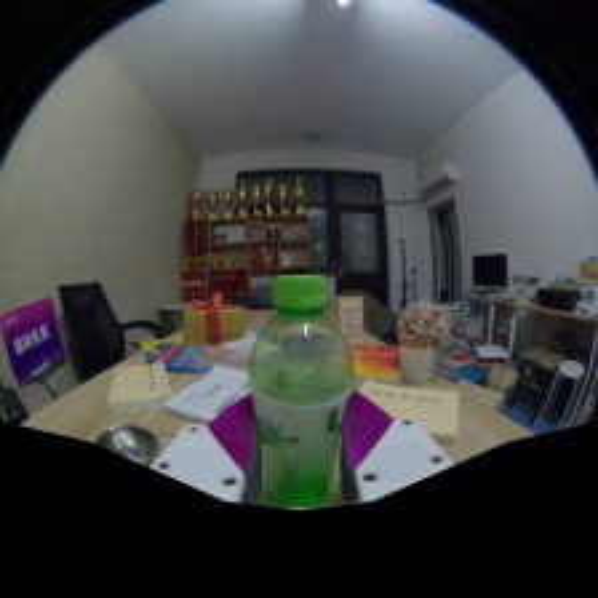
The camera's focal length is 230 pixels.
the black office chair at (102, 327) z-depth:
105.8 centimetres
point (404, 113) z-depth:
192.6 centimetres
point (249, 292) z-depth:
304.4 centimetres
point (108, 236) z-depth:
137.0 centimetres
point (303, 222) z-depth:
315.1 centimetres
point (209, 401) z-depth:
33.1 centimetres
